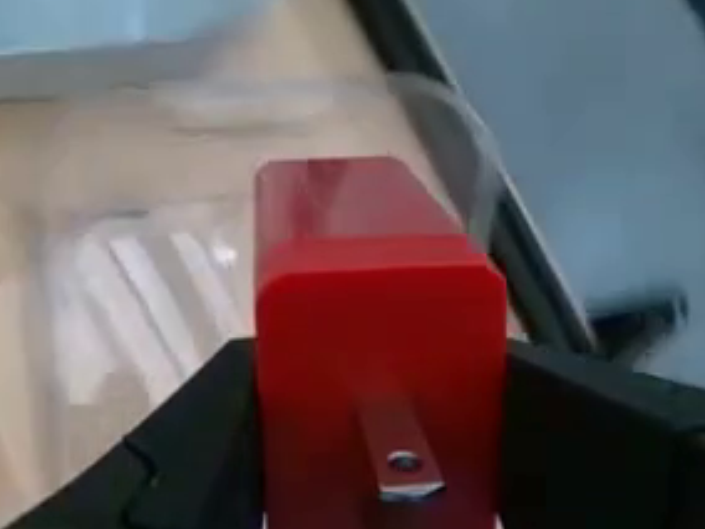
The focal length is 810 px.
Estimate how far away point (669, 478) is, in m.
0.06
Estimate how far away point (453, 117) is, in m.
0.41
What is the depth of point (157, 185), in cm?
36.9
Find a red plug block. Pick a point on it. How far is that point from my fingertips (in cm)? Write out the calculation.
Where the fingertips would meet: pixel (383, 381), depth: about 10.9 cm
Red plug block: pixel (383, 291), depth: about 8.8 cm
Forward = object depth - fingertip depth = 8.8 - 10.9 = -2.1 cm
Right of the fingertips: about -0.2 cm
Down from the fingertips: about -1.3 cm
Distance = sqrt(forward^2 + right^2 + down^2) = sqrt((-2.1)^2 + (-0.2)^2 + (-1.3)^2) = 2.5 cm
